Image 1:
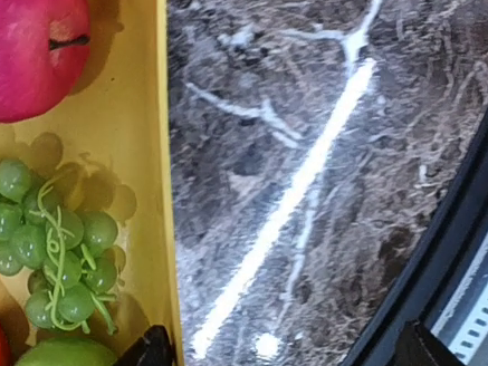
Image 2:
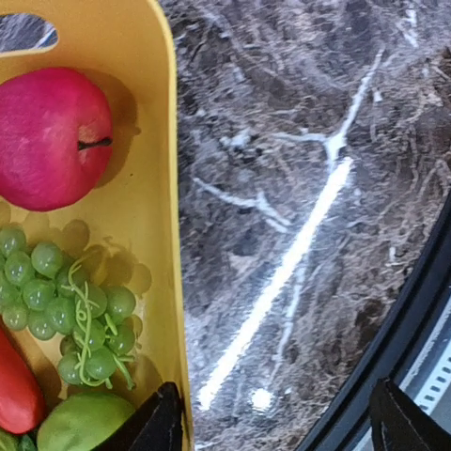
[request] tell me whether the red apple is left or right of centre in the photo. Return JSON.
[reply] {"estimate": "left"}
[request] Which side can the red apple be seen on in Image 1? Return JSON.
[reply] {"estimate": "left"}
